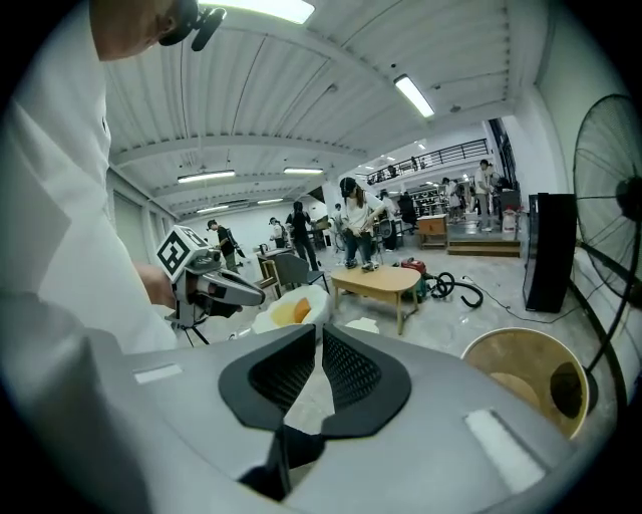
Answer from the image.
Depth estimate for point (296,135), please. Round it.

about 248 centimeters

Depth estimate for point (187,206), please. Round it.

about 409 centimeters

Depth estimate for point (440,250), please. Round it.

about 283 centimeters

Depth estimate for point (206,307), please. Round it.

about 22 centimeters

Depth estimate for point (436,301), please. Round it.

about 142 centimeters

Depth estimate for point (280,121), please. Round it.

about 199 centimeters

